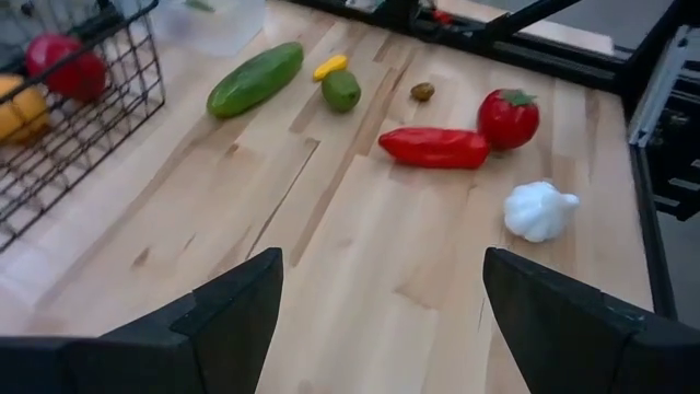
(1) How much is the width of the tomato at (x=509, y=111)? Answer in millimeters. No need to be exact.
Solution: about 65 mm
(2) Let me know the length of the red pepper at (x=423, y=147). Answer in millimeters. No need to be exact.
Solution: about 122 mm
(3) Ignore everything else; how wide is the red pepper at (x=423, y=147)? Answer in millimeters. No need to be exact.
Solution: about 42 mm
